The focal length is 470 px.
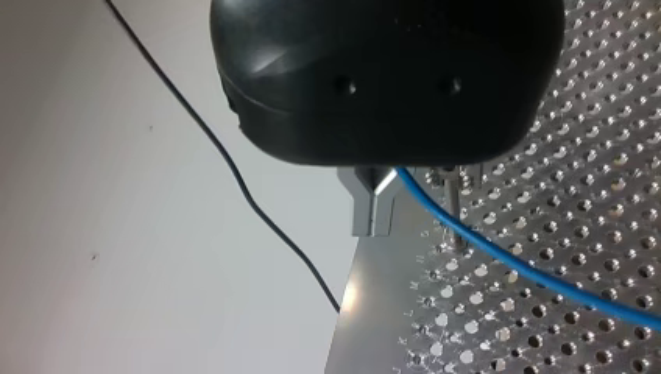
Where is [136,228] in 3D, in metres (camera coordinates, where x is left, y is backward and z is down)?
(0.445, -1.061, 0.059)

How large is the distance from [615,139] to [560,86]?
0.059 metres

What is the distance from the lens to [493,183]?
35.5 centimetres

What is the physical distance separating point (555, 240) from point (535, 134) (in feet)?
0.276

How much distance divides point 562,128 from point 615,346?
0.158 m

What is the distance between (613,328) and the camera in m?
0.301

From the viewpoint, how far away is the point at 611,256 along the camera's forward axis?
31.6 cm

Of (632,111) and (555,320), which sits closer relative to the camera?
(555,320)

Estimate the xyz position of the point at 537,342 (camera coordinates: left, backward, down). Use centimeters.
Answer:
(-13.2, -31.3, 9.2)

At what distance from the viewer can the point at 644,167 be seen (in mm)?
332

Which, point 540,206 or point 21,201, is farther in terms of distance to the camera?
point 21,201

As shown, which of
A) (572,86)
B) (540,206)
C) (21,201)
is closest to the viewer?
(540,206)

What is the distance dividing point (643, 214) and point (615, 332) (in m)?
0.084

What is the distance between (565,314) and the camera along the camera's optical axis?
0.311 m

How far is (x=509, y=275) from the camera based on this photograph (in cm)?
33.0

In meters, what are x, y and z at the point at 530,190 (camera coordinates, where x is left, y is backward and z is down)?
(-0.142, -0.345, -0.008)

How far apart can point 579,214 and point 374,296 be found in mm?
154

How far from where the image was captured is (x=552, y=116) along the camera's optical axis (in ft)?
1.190

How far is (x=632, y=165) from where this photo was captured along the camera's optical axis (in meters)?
0.334

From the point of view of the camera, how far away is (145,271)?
39.94 inches

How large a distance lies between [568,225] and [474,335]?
10.1cm

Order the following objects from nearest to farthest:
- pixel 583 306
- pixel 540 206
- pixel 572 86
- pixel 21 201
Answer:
pixel 583 306 → pixel 540 206 → pixel 572 86 → pixel 21 201

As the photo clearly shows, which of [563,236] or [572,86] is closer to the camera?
[563,236]
